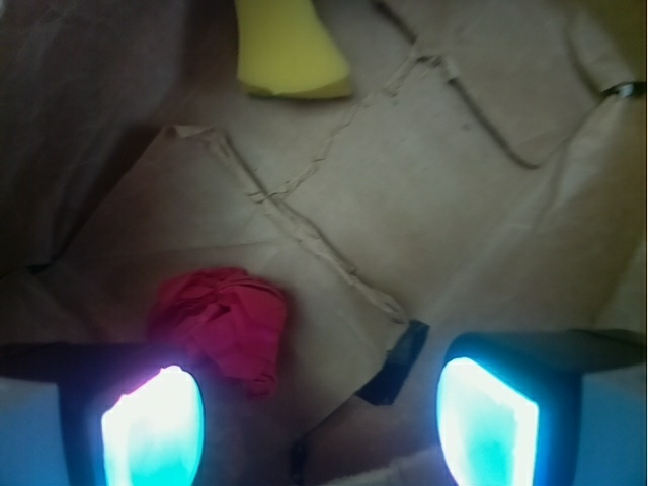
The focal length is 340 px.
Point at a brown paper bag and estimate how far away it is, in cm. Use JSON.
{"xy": [485, 232], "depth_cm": 17.9}
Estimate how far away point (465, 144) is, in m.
0.175
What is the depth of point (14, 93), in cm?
10.1
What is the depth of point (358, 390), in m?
0.184
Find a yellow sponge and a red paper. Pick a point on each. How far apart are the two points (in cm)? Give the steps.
Yellow sponge: pixel (289, 51), depth ≈ 13.4 cm
Red paper: pixel (224, 323), depth ≈ 13.7 cm
Difference across the image ≈ 11.5 cm
Depth difference = 13.7 − 13.4 = 0.3 cm
Straight-line distance = √(difference across the image² + depth difference²) = √(11.5² + 0.3²) = 11.5 cm
